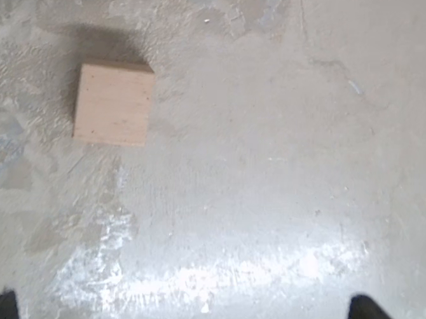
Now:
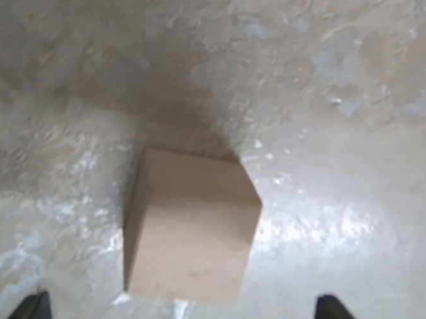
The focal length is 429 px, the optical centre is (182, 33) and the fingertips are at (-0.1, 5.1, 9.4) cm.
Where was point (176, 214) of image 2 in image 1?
[99, 81]
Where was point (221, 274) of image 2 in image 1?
[133, 123]
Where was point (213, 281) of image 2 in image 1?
[129, 129]
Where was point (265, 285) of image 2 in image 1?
[177, 156]
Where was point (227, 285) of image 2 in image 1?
[139, 131]
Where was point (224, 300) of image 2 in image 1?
[138, 143]
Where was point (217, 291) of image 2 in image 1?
[132, 135]
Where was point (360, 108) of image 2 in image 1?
[223, 24]
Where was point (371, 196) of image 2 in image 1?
[242, 86]
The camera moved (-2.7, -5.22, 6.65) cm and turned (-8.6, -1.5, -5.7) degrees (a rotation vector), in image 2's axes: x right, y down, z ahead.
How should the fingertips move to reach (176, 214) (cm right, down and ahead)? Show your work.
Match in image 1: (99, 81)
Lens distortion: small
Without the rotation = (99, 81) rotated by (8.6, 1.5, 5.7) degrees = (110, 9)
Disparity in y = 9 - 214 = -205 px
Pixels from centre = 9 - 33 = -24 px
Depth = (focal length * move down - pixels from centre * move ahead) / disparity = (429 * (-5.22) - (-24) * 6.65) / (-205) = (-2239.38 - (-159.6)) / (-205) = -2079.78 / (-205) = 10.1 cm
Right of the camera: about -0.1 cm
Down from the camera: about 4.0 cm
Offset = (right, down, depth) - fingertips = (-0.1, 4.0, 10.1) - (-0.1, 5.1, 9.4) = (0.0, -1.1, 0.7) cm
Is that point where the fingertips would close? maybe
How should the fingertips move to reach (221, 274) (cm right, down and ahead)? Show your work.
Match in image 1: (133, 123)
Lens distortion: small
Without the rotation = (133, 123) rotated by (8.6, 1.5, 5.7) degrees = (140, 53)
Disparity in y = 53 - 274 = -221 px
Pixels from centre = 53 - 33 = 20 px
Depth = (focal length * move down - pixels from centre * move ahead) / disparity = (429 * (-5.22) - 20 * 6.65) / (-221) = (-2239.38 - 133) / (-221) = -2372.38 / (-221) = 10.7 cm
Right of the camera: about 1.0 cm
Down from the camera: about 5.6 cm
Offset = (right, down, depth) - fingertips = (1.0, 5.6, 10.7) - (-0.1, 5.1, 9.4) = (1.1, 0.5, 1.3) cm
Is that point where the fingertips would close? maybe
